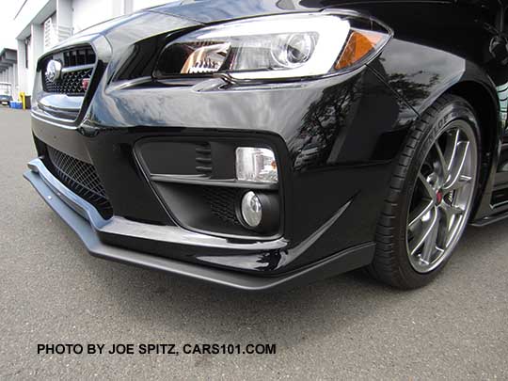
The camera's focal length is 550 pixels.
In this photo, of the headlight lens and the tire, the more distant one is the tire.
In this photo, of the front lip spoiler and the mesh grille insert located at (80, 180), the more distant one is the mesh grille insert.
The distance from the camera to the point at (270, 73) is 1.45 m.
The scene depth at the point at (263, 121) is 1.41 m.
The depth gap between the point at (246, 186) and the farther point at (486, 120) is 0.50 m.
